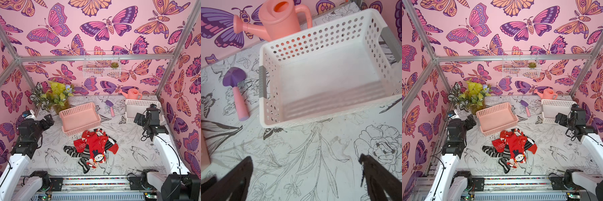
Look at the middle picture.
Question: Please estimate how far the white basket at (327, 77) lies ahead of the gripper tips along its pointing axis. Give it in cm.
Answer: Something like 24.4 cm.

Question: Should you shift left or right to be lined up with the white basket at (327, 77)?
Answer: Right!

